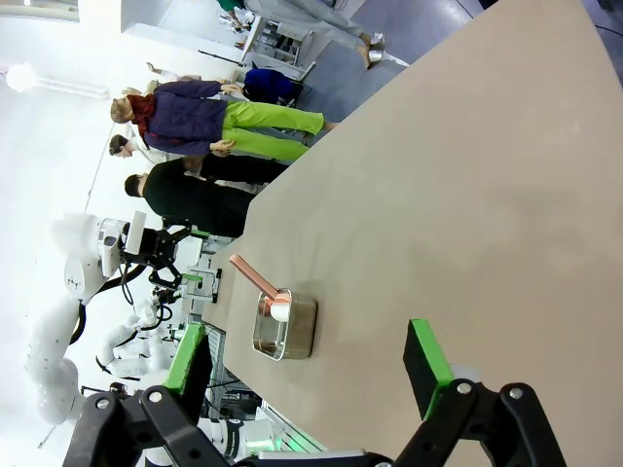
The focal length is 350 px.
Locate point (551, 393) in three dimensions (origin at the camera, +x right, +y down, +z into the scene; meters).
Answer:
(0.190, 0.122, 0.217)

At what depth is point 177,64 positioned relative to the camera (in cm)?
405.4

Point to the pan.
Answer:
[284,326]

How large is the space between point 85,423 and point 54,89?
593.3 cm

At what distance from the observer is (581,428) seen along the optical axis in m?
0.181

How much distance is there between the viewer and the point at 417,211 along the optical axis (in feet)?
1.417

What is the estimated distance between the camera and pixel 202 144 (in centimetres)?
220.5

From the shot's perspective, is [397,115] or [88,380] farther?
[88,380]

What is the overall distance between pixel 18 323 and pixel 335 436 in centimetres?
498.3

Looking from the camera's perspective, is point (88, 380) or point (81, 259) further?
point (88, 380)

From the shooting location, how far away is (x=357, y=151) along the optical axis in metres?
0.612

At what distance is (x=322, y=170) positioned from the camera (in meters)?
0.733

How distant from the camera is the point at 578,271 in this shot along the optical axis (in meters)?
0.224

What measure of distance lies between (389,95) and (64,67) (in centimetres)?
539.3

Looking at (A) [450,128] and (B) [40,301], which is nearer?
(A) [450,128]

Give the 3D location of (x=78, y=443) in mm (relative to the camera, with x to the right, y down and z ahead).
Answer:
(-62, 54, 68)

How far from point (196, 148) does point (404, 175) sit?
2.019 metres

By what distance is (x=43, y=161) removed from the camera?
3.840m
